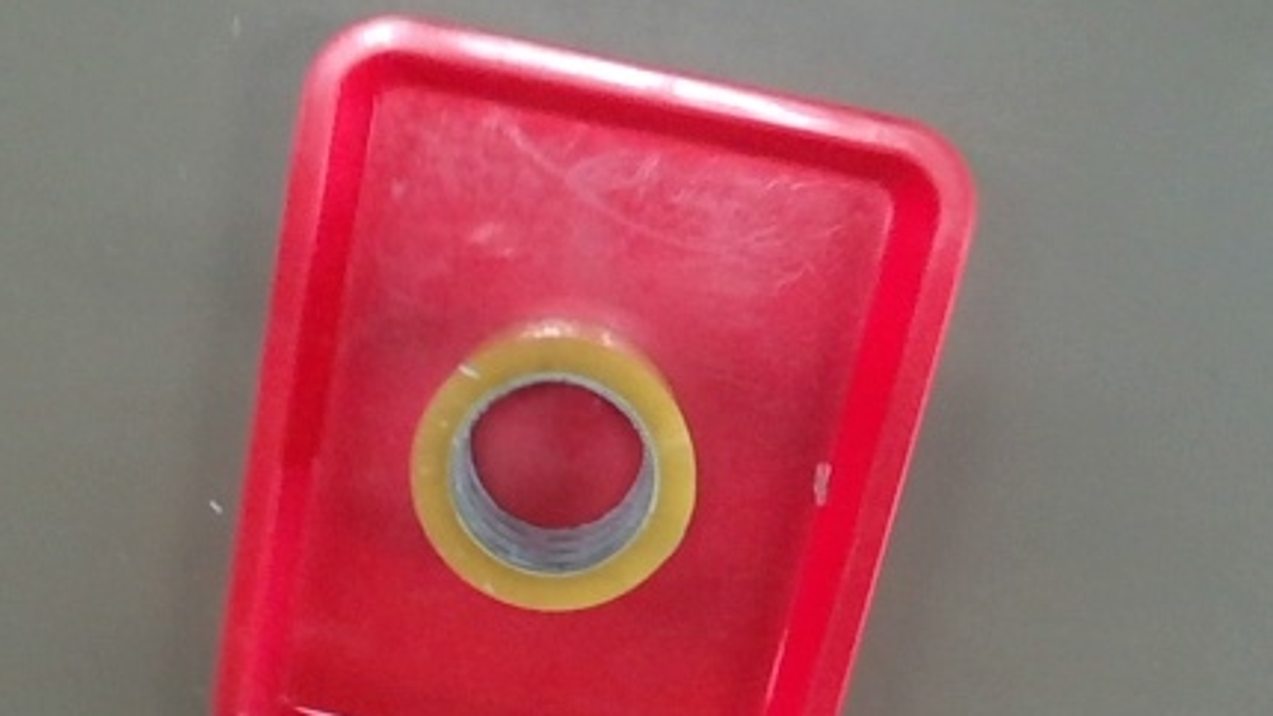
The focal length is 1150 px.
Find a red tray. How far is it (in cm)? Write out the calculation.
Location: (498, 190)
Edge pixels: (260, 387), (893, 513)
Size in pixels = √((893 − 260)² + (513 − 387)²) = 645 px
Actual size ≈ 26.7 cm
Depth = focal length × actual size ÷ size in pixels = 1150 × 26.7 ÷ 645 = 47.6 cm
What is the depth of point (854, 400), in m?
0.487
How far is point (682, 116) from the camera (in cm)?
45.2
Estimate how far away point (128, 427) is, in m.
0.507
